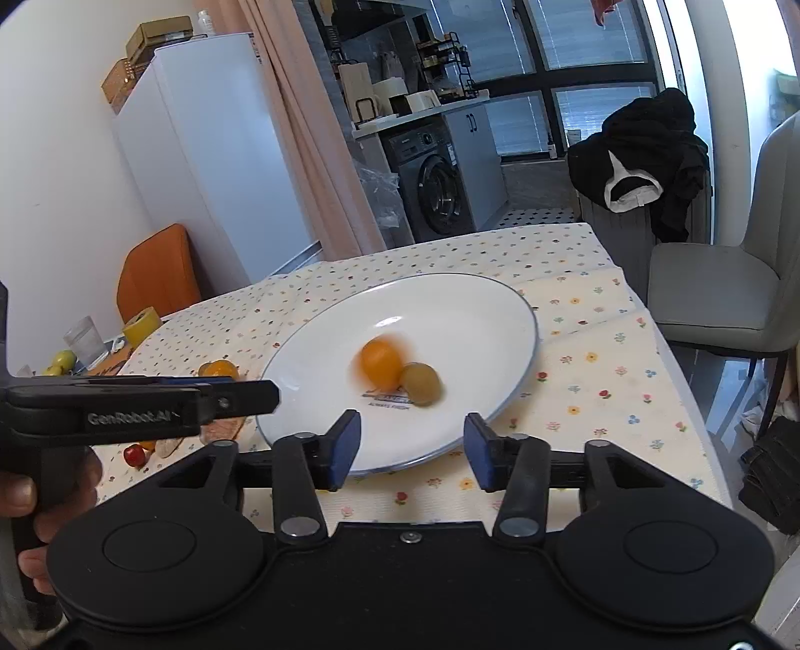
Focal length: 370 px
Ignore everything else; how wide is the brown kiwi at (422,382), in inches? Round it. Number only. 1
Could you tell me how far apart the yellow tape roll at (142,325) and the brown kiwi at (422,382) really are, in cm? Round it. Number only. 59
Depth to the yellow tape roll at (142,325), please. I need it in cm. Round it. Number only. 55
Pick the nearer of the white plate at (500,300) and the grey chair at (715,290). white plate
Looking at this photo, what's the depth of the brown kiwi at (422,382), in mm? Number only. 241
